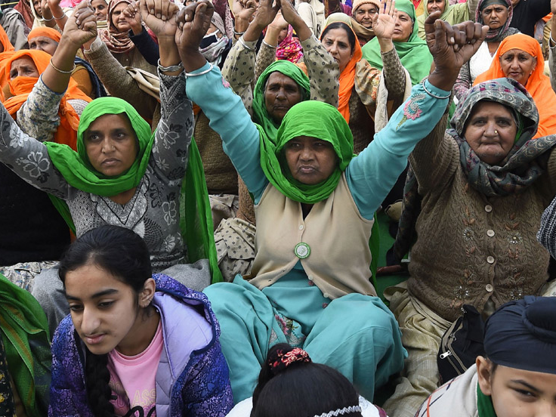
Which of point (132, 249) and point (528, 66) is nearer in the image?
point (132, 249)

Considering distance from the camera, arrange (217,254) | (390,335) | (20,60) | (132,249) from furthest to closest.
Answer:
(20,60), (217,254), (390,335), (132,249)

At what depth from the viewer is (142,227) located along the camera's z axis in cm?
240

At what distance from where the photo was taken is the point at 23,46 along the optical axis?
203 inches

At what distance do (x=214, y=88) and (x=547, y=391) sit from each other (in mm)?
1523

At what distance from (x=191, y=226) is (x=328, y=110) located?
2.66 feet

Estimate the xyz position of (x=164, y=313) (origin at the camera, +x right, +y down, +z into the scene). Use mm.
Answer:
(-351, 322, 1784)

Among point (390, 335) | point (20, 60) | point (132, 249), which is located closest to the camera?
point (132, 249)

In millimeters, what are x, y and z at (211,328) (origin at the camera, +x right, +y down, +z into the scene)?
(-212, 375, 1835)

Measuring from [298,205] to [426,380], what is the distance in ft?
2.82

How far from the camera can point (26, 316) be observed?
1.89 metres

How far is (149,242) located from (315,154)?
80cm

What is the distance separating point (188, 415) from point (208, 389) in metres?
0.11

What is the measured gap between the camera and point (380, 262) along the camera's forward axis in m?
3.44

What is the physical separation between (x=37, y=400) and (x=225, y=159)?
1.83 meters

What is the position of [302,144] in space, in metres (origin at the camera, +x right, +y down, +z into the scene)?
(0.10, -0.26, 2.32)

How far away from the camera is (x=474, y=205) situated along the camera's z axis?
2.46 metres

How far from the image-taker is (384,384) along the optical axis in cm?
247

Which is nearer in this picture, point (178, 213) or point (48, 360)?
point (48, 360)

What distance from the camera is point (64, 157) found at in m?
2.30

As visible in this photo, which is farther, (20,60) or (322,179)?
(20,60)

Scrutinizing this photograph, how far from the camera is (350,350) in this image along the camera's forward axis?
2.12 m

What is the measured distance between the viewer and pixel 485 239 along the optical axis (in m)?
2.44
